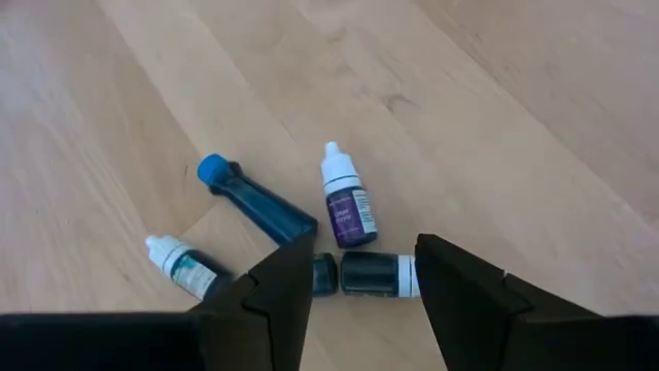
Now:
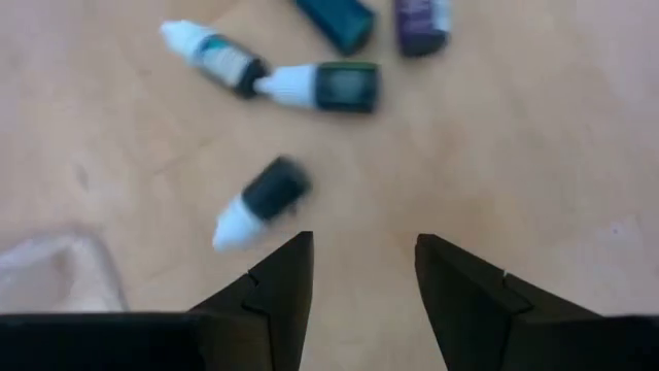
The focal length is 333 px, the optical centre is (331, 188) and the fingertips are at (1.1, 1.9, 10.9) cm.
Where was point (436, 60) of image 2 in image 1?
[371, 247]
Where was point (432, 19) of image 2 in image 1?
[361, 223]
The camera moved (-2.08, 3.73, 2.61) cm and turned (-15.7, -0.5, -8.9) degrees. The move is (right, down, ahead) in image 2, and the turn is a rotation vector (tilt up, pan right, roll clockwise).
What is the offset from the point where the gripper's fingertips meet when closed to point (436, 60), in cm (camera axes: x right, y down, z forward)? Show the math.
Match in image 1: (371, 247)
Lens distortion: small
Corrected for the turn = (371, 247) rotated by (15.7, 0.5, 8.9) degrees = (371, 161)
Parallax in y = 161 − 60 = 101 px
Pixels from centre = 161 − 188 = -27 px
Depth = (focal length × move down − pixels from centre × move ahead) / parallax = (333 × 3.73 − (-27) × 2.61) / 101 = (1242.09 − (-70.47)) / 101 = 1312.56 / 101 = 13.0 cm
Right of the camera = (x − centre x) × depth / focal length = (436 − 331) × 13.0 / 333 = 4.1 cm
Down from the camera = (y − centre y) × depth / focal length = (60 − 188) × 13.0 / 333 = -5.0 cm
Offset = (right, down, depth) − fingertips = (4.1, -5.0, 13.0) − (1.1, 1.9, 10.9) = (3.0, -6.9, 2.1) cm
Would the fingertips close on that exact spot? no
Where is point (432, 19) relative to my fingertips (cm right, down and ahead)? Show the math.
Match in image 1: (361, 223)
Lens distortion: small
Corrected for the turn = (361, 223) rotated by (15.7, 0.5, 8.9) degrees = (365, 136)
Parallax in y = 136 − 19 = 117 px
Pixels from centre = 136 − 188 = -52 px
Depth = (focal length × move down − pixels from centre × move ahead) / parallax = (333 × 3.73 − (-52) × 2.61) / 117 = (1242.09 − (-135.72)) / 117 = 1377.81 / 117 = 11.8 cm
Right of the camera = (x − centre x) × depth / focal length = (432 − 331) × 11.8 / 333 = 3.6 cm
Down from the camera = (y − centre y) × depth / focal length = (19 − 188) × 11.8 / 333 = -6.0 cm
Offset = (right, down, depth) − fingertips = (3.6, -6.0, 11.8) − (1.1, 1.9, 10.9) = (2.5, -7.9, 0.9) cm
Would the fingertips close on that exact spot? no
